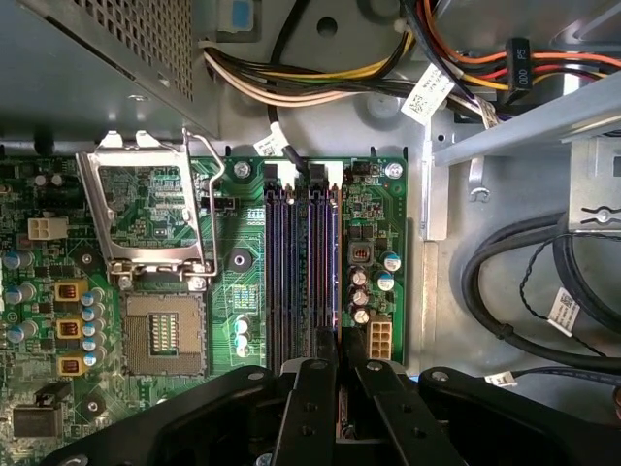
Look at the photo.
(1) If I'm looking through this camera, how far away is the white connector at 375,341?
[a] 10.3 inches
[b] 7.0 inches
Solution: [b] 7.0 inches
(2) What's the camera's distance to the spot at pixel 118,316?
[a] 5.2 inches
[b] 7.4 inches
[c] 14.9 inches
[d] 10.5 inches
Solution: [b] 7.4 inches
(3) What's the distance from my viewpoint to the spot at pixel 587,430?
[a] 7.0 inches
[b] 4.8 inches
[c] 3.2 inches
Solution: [c] 3.2 inches
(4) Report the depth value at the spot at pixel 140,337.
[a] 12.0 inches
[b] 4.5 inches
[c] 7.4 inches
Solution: [c] 7.4 inches
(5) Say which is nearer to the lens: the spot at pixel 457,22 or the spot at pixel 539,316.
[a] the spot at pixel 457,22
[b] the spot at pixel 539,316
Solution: [a] the spot at pixel 457,22
